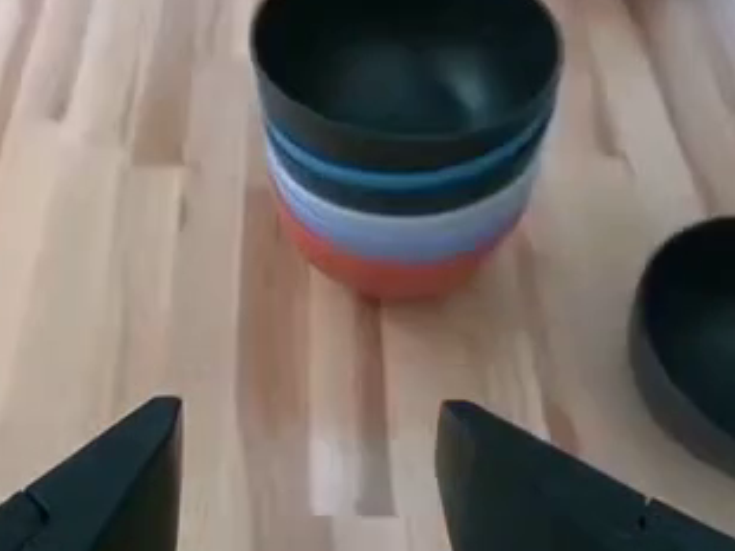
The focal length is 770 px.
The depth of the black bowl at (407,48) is 451 mm.
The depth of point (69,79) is 580 mm.
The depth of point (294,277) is 490 mm.
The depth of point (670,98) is 620 mm.
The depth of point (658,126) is 601 mm.
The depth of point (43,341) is 444 mm.
